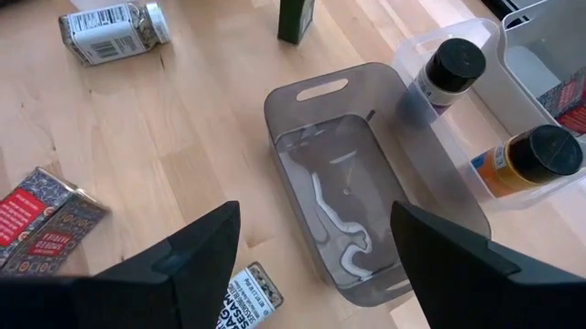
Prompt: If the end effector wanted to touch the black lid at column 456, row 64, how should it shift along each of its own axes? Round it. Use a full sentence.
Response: The displacement from the fingertips to the black lid at column 456, row 64 in the end-effector frame is 13 centimetres to the right, 5 centimetres up and 18 centimetres forward.

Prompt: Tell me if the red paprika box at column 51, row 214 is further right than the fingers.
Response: no

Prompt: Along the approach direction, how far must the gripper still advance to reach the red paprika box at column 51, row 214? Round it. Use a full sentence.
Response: The approach depth from the fingertips to the red paprika box at column 51, row 214 is about 11 centimetres.

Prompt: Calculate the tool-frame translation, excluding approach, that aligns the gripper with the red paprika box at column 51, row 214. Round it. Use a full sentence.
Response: The in-plane displacement from the gripper axis to the red paprika box at column 51, row 214 amounts to 20 centimetres to the left and 6 centimetres down.

